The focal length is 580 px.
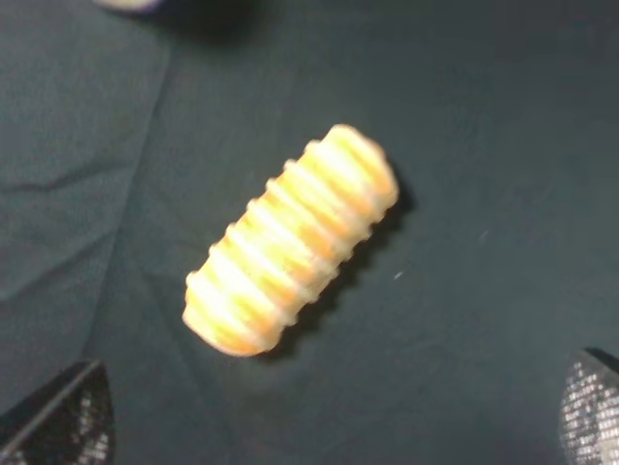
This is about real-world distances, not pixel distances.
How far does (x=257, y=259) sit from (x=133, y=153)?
11.0 cm

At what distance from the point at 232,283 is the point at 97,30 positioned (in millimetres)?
184

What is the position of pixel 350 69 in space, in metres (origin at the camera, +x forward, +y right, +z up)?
(0.358, 0.027, 0.102)

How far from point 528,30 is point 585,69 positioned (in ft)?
0.136

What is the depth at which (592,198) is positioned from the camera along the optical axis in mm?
348

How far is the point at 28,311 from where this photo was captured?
35.4cm

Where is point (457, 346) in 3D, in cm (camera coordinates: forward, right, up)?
(34.4, 8.9, -6.5)

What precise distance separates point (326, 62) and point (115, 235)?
0.166 m

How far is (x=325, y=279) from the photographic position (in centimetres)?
32.6

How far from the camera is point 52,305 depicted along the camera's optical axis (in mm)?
353

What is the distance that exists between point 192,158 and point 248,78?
5.9 centimetres

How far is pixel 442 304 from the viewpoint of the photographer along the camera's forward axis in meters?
0.346

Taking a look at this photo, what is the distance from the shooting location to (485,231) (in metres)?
0.348

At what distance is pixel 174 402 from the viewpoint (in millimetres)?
346

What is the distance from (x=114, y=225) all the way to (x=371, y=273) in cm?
15.8

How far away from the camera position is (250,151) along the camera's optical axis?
1.165 ft

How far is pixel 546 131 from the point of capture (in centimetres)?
35.2

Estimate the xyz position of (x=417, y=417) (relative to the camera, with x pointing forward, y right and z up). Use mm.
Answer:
(342, 64, -105)
